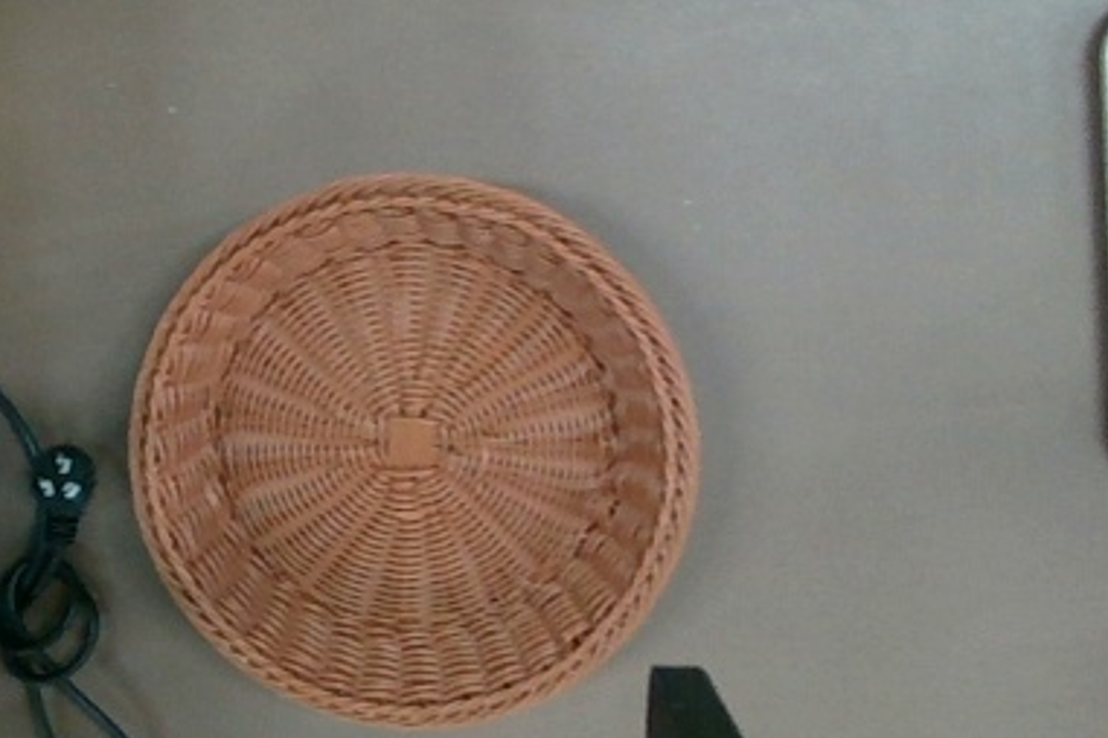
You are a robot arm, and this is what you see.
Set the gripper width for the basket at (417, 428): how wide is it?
About 28.9 cm
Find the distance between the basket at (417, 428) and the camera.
About 61.5 cm
